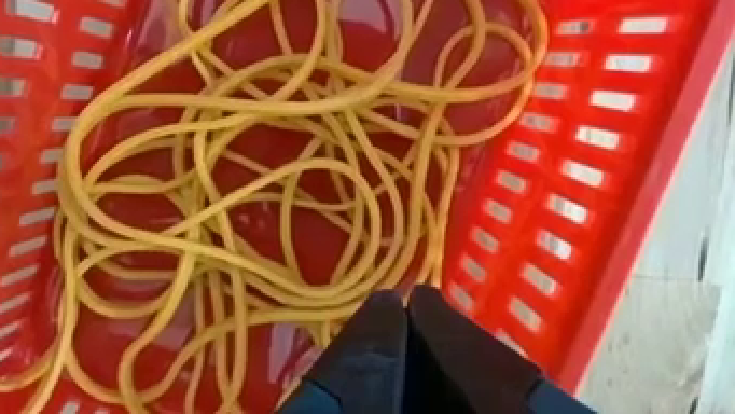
Tell me the distance from the camera to the spot at [22, 18]. Measure in centimetres.
Answer:
11.8 centimeters
Tell me the distance from the camera to the spot at [488, 169]. Measure in centimetres.
Answer:
16.1 centimeters
Tell me the distance from the camera to the spot at [537, 175]. Measure in centimetres.
Answer:
14.3 centimeters
Tell me the distance from the camera to the spot at [311, 111]. Measure in centimetres.
Answer:
14.8 centimeters
Tell me the distance from the camera to the spot at [147, 59]. Measure in centimetres.
Answer:
15.3 centimeters
